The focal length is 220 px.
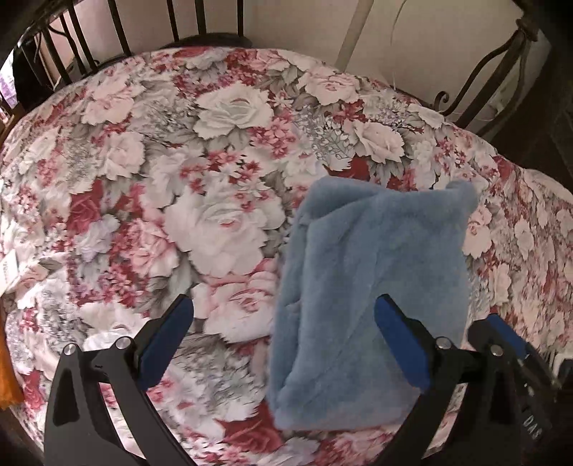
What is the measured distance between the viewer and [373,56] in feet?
1.569

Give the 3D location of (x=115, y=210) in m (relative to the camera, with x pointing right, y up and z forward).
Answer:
(-0.191, 0.028, 0.197)

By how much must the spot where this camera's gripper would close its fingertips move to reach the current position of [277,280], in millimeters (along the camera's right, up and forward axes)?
(-5, -8, 81)

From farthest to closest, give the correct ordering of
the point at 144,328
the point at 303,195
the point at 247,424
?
the point at 303,195, the point at 247,424, the point at 144,328

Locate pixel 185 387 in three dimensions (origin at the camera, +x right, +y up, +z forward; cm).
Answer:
(-9.1, -14.1, 15.5)

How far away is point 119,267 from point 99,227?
0.060 m

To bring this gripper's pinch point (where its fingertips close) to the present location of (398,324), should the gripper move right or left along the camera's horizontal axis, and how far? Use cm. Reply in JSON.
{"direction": "right", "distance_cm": 5.3}

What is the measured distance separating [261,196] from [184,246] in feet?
0.306

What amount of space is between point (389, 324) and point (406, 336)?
0.016 metres

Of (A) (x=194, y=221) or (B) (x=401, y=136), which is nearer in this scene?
(A) (x=194, y=221)

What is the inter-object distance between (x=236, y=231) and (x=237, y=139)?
113 millimetres

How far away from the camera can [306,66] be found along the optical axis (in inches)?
10.73

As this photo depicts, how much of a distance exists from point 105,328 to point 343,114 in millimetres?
383

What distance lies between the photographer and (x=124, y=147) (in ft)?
0.674

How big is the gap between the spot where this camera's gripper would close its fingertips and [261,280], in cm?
8.1

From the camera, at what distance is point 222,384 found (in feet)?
0.547

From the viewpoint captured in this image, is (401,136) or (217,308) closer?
(217,308)

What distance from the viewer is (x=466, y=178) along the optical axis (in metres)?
0.246

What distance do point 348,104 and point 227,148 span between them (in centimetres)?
17.8

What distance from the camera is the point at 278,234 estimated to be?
0.725 feet

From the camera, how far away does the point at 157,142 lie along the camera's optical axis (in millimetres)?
218

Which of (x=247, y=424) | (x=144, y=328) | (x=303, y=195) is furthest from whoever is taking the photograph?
(x=303, y=195)

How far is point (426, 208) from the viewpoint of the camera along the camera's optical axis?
0.148 metres

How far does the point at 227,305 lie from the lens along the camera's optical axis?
197 millimetres

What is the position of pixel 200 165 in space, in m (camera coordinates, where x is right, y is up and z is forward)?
(-0.092, 0.078, 0.224)

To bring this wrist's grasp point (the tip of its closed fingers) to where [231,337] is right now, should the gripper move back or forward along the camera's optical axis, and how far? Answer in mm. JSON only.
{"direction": "forward", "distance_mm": 56}

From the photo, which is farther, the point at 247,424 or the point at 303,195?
the point at 303,195
